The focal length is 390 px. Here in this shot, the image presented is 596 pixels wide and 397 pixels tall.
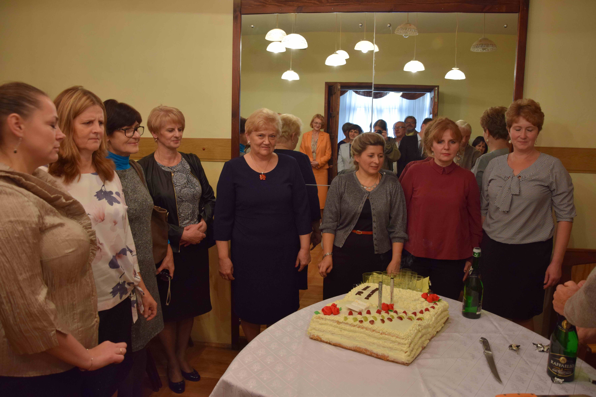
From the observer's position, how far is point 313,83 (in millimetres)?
2904

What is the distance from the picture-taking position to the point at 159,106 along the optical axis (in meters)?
2.36

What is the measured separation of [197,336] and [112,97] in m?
1.93

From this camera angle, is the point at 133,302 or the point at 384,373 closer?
the point at 384,373

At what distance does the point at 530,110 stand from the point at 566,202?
1.80 feet

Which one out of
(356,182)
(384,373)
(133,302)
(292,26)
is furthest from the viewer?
(292,26)

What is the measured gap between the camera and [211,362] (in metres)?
2.77

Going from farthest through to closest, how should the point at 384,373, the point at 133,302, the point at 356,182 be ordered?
1. the point at 356,182
2. the point at 133,302
3. the point at 384,373

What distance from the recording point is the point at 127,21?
9.48 ft

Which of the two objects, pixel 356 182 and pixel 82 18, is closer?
pixel 356 182

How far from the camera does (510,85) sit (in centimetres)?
270

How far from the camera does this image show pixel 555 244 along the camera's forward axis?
2268mm

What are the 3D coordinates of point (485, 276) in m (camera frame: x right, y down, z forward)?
(1.11, 0.46, 2.33)

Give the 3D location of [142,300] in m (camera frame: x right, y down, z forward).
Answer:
(-0.68, 0.45, 1.71)

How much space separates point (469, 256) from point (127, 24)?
283 cm

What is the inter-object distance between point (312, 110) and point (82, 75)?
1.76 meters

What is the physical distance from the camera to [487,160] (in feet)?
8.60

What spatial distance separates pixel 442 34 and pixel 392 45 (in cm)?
35

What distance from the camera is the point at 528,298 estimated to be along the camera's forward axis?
2.29 metres

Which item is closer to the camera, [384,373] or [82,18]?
[384,373]

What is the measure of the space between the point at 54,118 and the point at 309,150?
78.6 inches

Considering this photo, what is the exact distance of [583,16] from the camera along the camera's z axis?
2.59 meters

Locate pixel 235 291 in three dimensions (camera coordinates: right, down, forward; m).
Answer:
(-0.39, 0.58, 2.45)
